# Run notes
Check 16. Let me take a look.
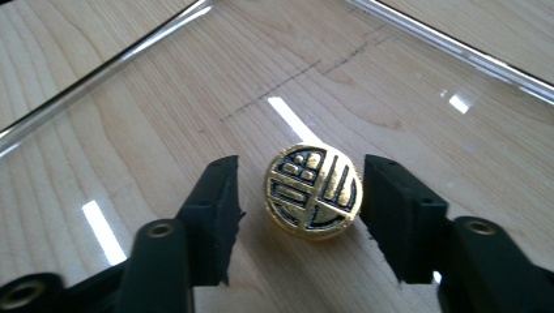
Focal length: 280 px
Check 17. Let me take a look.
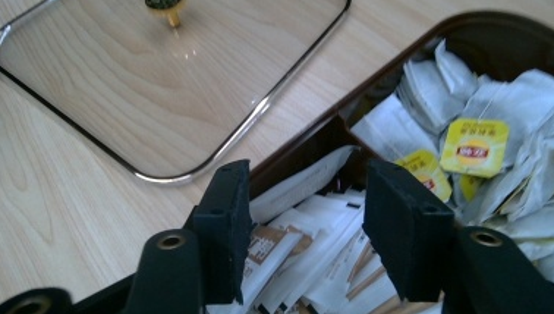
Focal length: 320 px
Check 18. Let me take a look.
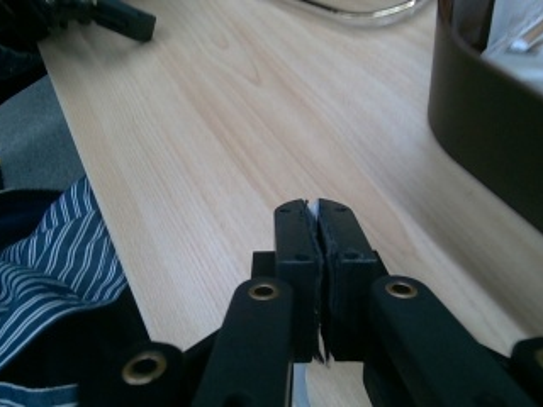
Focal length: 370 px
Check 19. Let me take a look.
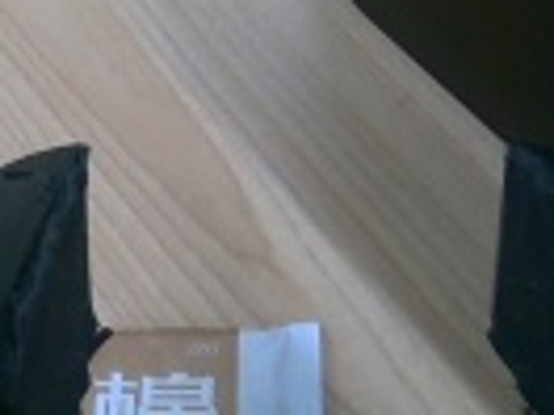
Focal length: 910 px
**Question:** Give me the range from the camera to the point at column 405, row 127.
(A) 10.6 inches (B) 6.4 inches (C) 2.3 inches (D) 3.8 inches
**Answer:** (B) 6.4 inches

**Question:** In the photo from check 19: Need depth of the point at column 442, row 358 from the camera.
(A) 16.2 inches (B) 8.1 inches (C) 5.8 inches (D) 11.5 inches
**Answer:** (C) 5.8 inches

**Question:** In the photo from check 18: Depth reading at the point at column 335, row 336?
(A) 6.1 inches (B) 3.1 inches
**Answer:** (B) 3.1 inches

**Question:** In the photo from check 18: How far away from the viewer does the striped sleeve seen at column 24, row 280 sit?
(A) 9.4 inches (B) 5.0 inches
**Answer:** (A) 9.4 inches

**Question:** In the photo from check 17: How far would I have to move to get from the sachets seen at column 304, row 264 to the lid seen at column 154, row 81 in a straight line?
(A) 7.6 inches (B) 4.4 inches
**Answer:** (A) 7.6 inches

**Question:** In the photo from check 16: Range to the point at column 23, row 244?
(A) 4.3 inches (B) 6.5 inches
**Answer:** (A) 4.3 inches

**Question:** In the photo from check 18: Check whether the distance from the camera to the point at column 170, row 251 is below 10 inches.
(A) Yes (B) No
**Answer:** (A) Yes

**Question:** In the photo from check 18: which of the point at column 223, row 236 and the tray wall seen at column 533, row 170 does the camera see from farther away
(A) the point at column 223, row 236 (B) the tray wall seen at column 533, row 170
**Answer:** (A) the point at column 223, row 236

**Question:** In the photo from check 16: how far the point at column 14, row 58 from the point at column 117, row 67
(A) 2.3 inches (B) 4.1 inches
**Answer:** (A) 2.3 inches

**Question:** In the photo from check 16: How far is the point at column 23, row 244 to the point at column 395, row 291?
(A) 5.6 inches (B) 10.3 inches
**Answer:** (A) 5.6 inches

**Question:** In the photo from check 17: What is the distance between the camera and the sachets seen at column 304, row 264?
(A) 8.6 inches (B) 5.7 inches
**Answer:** (B) 5.7 inches

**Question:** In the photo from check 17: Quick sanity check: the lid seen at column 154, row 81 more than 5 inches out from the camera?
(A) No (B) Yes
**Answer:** (B) Yes

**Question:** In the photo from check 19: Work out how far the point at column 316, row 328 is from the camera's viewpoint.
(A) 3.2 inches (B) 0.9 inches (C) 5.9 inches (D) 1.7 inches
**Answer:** (C) 5.9 inches

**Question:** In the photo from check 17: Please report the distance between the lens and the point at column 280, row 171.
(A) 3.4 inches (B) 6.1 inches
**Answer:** (B) 6.1 inches

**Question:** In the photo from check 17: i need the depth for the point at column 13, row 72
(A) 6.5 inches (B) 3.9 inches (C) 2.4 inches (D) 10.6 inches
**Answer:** (D) 10.6 inches

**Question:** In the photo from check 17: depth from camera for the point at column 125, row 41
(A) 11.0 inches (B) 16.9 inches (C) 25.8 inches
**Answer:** (A) 11.0 inches

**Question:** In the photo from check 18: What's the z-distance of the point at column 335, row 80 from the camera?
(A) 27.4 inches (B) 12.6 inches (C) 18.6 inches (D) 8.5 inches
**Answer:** (D) 8.5 inches

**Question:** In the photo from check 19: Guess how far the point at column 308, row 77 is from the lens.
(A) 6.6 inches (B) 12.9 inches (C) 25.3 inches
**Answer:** (A) 6.6 inches

